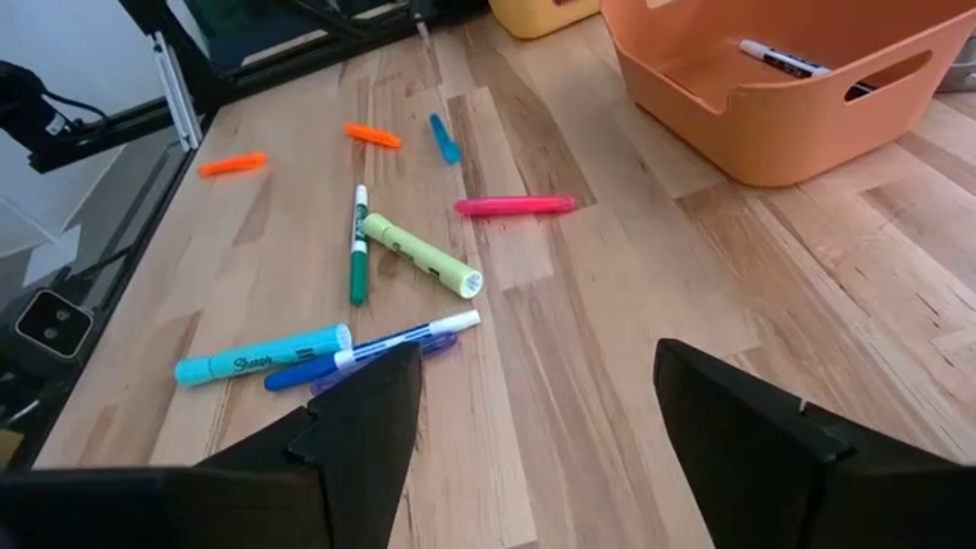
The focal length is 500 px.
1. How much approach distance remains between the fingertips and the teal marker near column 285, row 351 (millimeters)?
175
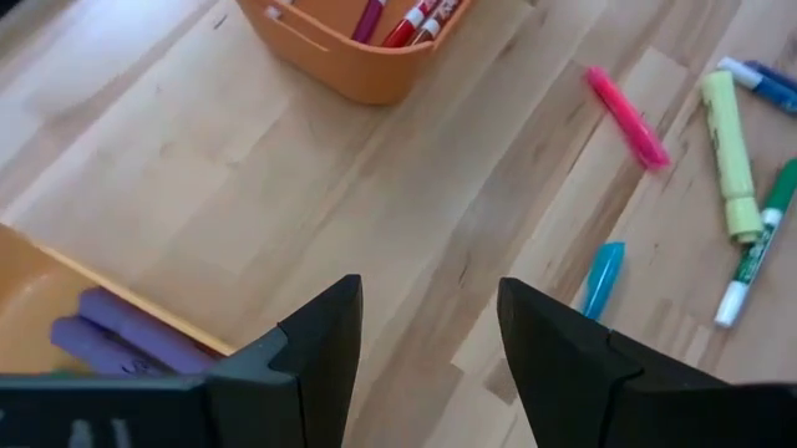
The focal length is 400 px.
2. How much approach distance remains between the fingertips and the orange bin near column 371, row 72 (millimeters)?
136
